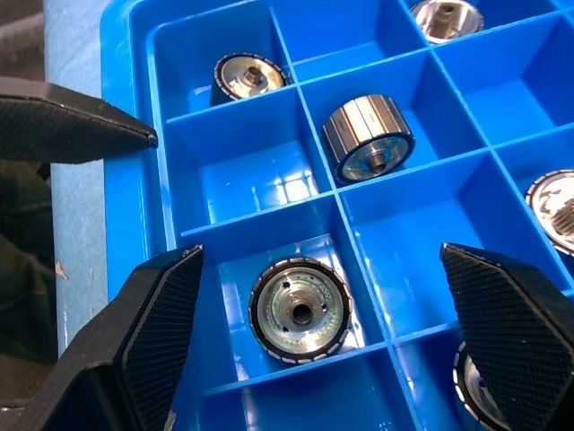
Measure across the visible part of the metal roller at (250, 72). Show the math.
True span ≈ 3.0 cm
Edges: (213, 82), (277, 66)
Apparent span = √((277 − 213)² + (82 − 66)²) = 66 px
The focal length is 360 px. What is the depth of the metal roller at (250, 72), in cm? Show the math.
Depth = focal length × true span / apparent span = 360 × 3.0 / 66 = 16.4 cm
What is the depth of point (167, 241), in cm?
11.8
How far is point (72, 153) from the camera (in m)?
0.114
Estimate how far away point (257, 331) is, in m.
0.122
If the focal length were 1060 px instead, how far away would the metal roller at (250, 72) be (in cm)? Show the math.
Depth = focal length × true span / apparent span = 1060 × 3.0 / 66 = 48.2 cm
